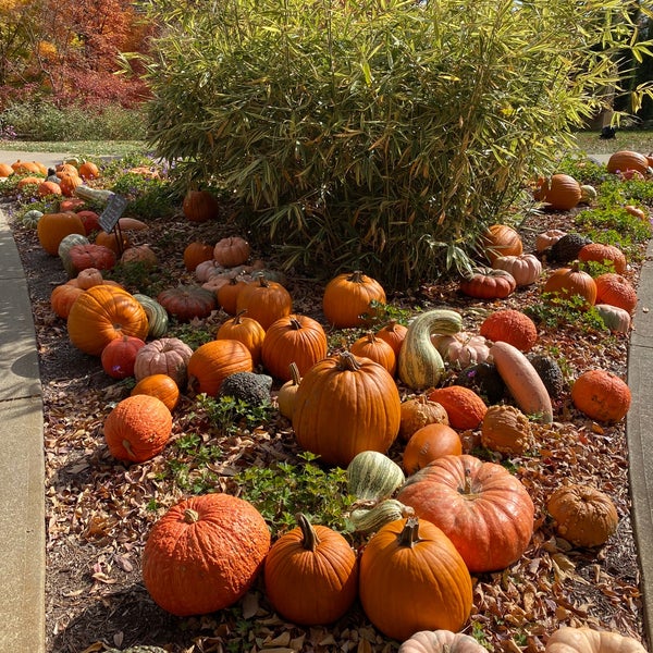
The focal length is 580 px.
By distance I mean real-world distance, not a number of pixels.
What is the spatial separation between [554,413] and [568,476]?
57 cm

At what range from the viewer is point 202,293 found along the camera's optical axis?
437 centimetres

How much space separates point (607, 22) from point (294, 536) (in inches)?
178

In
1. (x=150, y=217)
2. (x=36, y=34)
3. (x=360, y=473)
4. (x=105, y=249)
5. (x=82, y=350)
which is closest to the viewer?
(x=360, y=473)

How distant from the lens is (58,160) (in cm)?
1071

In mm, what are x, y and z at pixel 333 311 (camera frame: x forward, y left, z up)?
(4059, -50, 104)

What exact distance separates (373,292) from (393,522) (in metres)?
2.18

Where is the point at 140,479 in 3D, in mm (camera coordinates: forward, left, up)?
(2729, 879, -725)

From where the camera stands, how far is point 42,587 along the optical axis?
7.10 feet

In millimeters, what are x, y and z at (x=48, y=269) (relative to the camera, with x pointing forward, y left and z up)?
(5434, 2624, 539)

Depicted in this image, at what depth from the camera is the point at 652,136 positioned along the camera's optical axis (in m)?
16.4

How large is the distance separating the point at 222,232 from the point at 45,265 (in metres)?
1.72

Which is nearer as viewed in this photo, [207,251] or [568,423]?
[568,423]

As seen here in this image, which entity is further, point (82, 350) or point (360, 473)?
point (82, 350)

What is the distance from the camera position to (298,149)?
4078mm

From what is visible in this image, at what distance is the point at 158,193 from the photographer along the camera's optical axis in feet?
22.4

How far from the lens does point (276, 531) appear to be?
2.30 meters

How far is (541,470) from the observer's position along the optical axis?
279 centimetres

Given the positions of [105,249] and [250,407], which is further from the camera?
[105,249]

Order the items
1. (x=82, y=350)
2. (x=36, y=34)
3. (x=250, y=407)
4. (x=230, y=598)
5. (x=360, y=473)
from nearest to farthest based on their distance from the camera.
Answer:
1. (x=230, y=598)
2. (x=360, y=473)
3. (x=250, y=407)
4. (x=82, y=350)
5. (x=36, y=34)

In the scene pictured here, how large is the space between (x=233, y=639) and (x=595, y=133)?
2027 centimetres

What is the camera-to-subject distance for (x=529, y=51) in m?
3.96

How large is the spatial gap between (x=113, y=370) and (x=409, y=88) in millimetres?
2738
